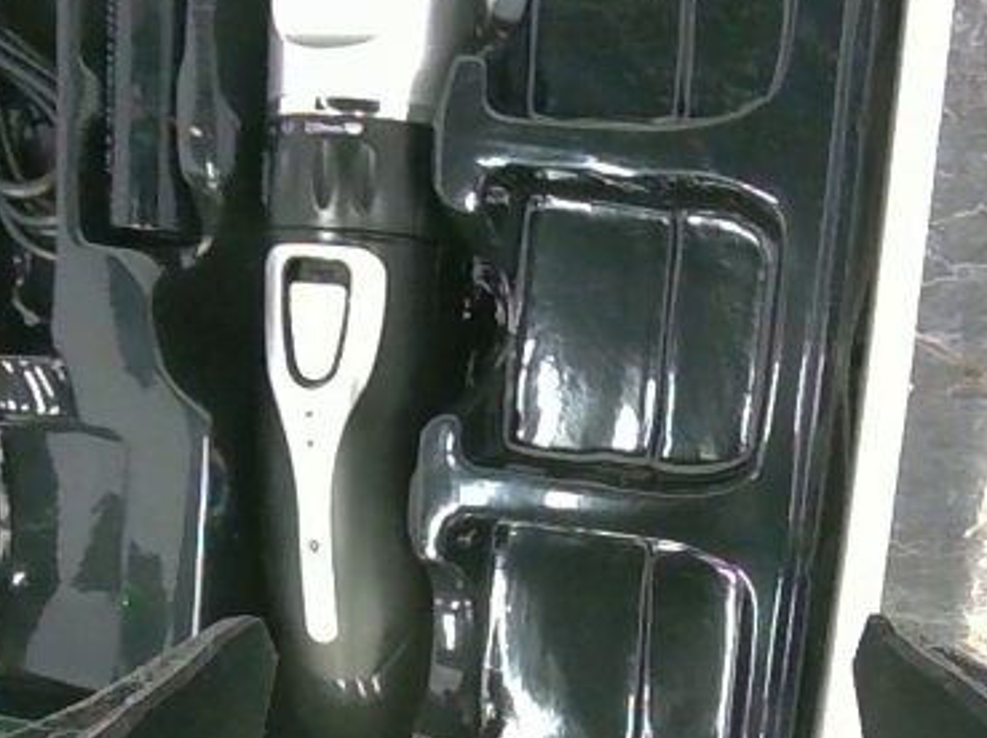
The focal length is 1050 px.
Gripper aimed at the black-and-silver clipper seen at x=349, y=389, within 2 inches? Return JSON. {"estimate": true}
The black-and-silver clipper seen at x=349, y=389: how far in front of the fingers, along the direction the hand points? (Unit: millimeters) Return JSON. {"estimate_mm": 57}
